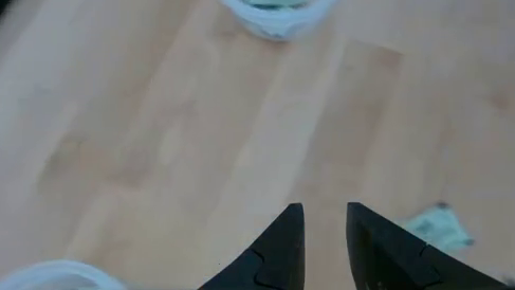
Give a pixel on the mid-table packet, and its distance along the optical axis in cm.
<435, 228>, 24cm
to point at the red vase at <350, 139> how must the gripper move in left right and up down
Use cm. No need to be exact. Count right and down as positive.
not in frame
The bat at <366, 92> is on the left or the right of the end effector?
not found
